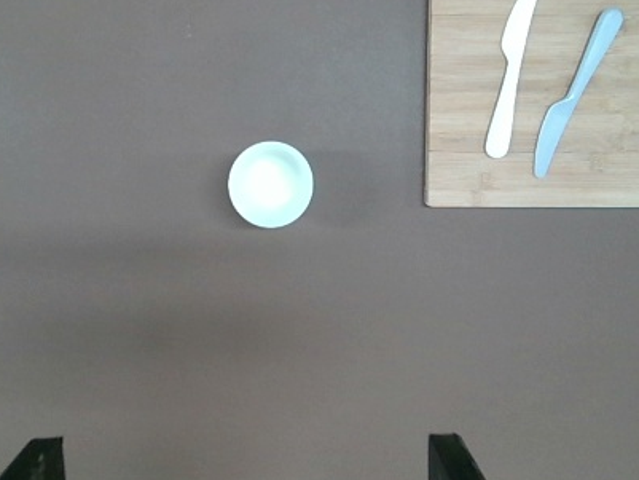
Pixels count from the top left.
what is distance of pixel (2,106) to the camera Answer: ~61.1 centimeters.
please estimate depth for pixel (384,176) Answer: ~63.1 centimeters.
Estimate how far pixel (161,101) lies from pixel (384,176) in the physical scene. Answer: ~23.9 centimeters.
